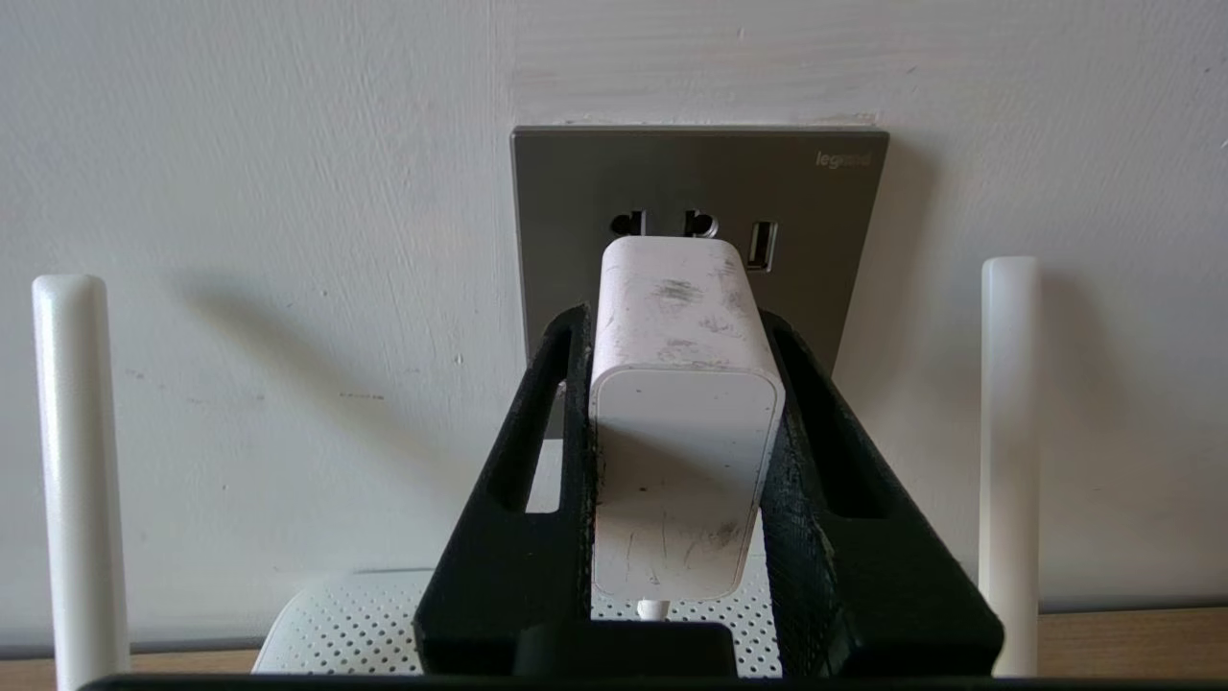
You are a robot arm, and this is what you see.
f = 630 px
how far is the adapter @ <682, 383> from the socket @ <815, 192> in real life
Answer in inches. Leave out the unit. 3.3
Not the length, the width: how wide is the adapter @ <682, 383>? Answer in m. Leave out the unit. 0.029
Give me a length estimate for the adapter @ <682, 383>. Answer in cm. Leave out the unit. 7.0
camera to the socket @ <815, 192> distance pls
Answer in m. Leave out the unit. 0.153
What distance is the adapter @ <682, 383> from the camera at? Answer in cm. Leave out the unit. 9.3
